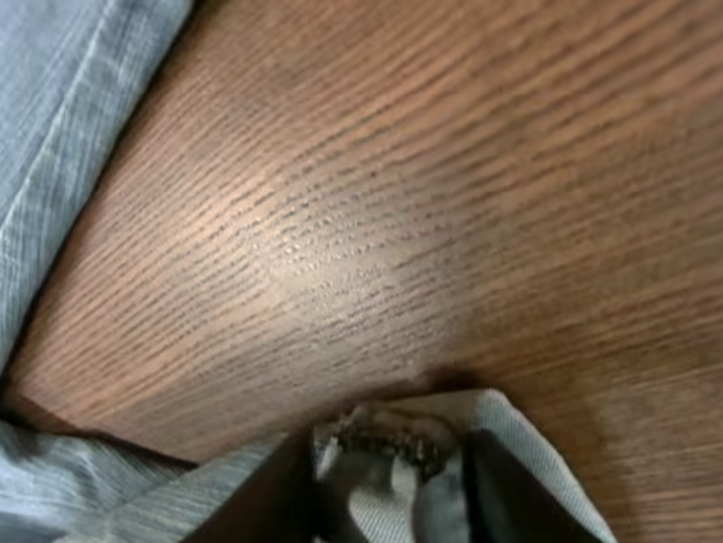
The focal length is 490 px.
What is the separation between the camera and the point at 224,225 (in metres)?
0.140

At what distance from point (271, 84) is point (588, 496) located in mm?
122

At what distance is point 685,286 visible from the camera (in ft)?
0.289

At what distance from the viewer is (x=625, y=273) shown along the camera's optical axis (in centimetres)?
9.3

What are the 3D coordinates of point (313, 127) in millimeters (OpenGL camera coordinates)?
(-11, 34, -118)

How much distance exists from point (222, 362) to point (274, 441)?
0.029 m

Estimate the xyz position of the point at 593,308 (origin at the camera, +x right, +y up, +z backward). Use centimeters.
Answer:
(4.7, -0.7, -9.7)

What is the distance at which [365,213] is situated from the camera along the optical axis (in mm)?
118

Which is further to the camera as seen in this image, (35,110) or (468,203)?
(35,110)

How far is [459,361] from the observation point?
0.115 metres

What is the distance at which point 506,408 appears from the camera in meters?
0.105

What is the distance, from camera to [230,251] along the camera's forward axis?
14.1cm

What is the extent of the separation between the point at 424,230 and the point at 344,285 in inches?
1.05

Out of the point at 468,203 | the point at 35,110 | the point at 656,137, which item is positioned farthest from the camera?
the point at 35,110

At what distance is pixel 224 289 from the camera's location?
5.75 inches

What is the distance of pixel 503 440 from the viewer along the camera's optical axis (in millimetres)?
103

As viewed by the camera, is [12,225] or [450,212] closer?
[450,212]

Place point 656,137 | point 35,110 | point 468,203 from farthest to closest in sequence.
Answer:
point 35,110
point 468,203
point 656,137

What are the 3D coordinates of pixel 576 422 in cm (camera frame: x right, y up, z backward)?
(4.7, -3.3, -10.5)

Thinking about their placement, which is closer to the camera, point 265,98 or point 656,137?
point 656,137

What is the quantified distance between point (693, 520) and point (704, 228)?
62 millimetres

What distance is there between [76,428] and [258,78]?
0.532 feet
